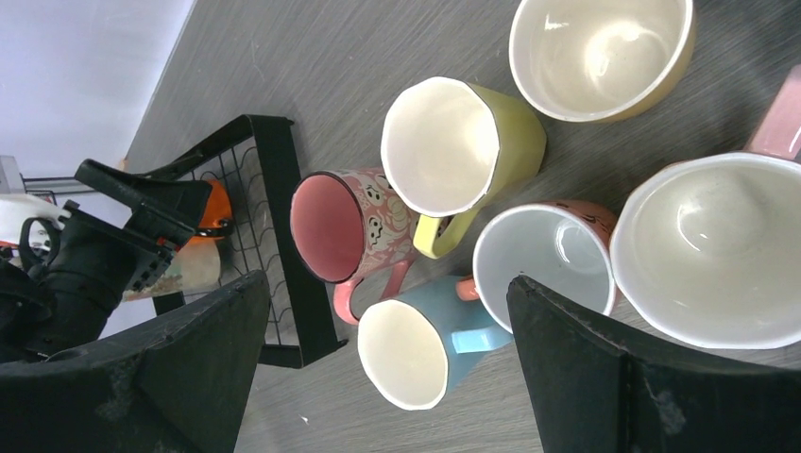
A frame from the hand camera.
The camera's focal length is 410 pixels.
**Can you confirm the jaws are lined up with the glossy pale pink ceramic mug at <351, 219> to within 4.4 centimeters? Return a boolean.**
False

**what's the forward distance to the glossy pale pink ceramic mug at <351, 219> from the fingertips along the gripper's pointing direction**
About 122 millimeters

